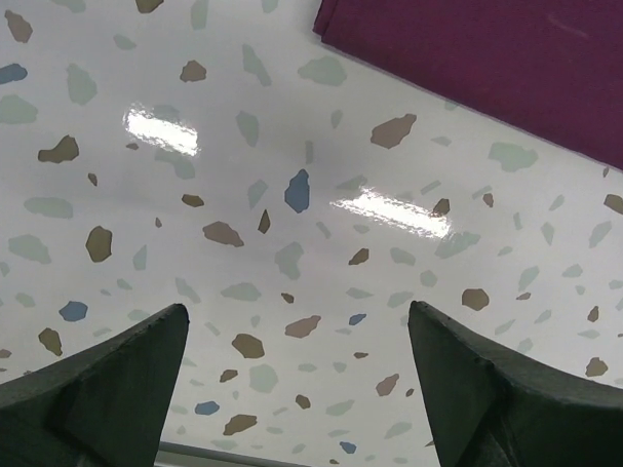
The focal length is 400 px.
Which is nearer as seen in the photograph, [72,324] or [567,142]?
[567,142]

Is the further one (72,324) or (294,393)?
(294,393)

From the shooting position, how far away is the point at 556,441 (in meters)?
0.059

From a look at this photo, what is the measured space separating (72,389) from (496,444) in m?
0.085

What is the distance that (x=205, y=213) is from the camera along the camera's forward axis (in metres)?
0.199

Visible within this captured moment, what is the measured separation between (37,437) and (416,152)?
17.4 cm

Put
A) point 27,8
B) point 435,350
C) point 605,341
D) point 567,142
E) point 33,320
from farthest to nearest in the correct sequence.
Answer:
1. point 605,341
2. point 33,320
3. point 567,142
4. point 27,8
5. point 435,350

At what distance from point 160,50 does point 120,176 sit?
0.060 m

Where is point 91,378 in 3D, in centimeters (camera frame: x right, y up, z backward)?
(-4.6, -3.1, -8.4)

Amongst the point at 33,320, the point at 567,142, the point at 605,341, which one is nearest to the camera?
the point at 567,142

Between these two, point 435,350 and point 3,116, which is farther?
point 3,116

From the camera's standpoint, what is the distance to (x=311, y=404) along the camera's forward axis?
0.260 m

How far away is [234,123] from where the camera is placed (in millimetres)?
182

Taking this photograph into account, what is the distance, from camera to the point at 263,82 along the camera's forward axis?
6.89 inches

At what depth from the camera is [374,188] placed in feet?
0.653

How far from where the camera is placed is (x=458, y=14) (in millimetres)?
165

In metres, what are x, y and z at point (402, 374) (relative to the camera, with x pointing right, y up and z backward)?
(0.059, -0.091, -0.254)

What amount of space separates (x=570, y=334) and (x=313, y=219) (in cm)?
18.5

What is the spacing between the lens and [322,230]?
0.207 meters

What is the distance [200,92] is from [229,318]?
121mm

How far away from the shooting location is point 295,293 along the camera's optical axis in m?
0.222

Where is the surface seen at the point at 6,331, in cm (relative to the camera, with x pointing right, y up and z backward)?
(-16.8, -5.4, -22.1)

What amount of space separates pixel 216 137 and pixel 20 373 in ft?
0.611
